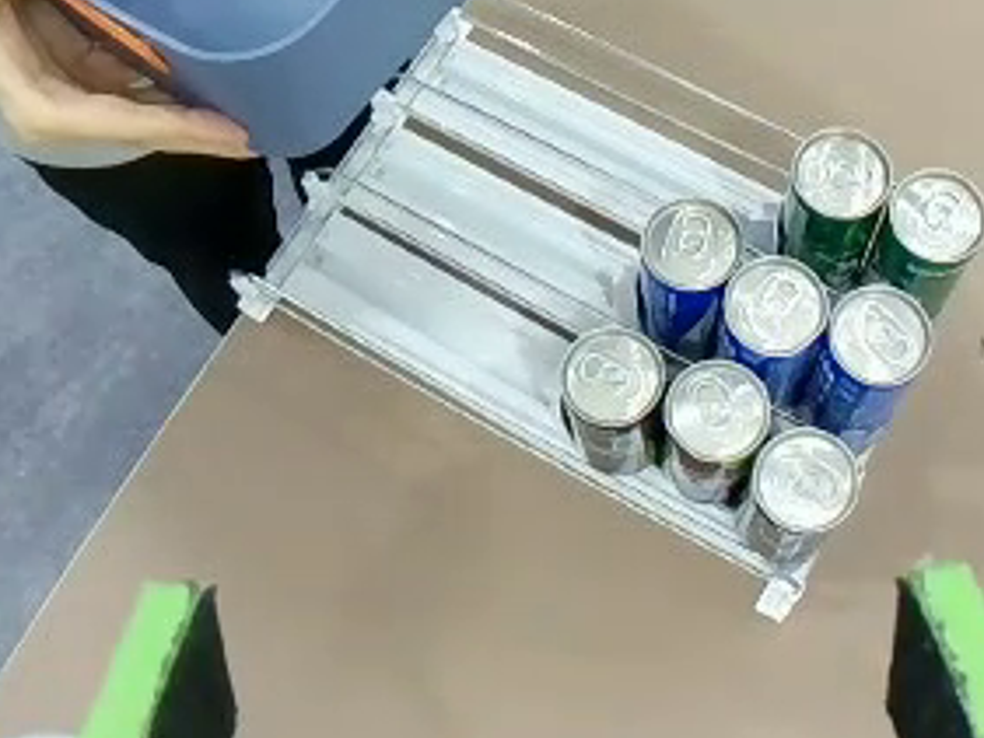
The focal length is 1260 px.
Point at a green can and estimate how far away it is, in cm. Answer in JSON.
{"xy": [842, 176], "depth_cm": 63.2}
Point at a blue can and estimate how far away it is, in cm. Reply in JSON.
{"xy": [880, 327], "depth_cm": 59.6}
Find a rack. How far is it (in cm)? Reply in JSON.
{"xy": [467, 239], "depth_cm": 77.8}
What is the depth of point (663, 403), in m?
0.630
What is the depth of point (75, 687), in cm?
67.9
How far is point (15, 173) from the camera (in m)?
1.848
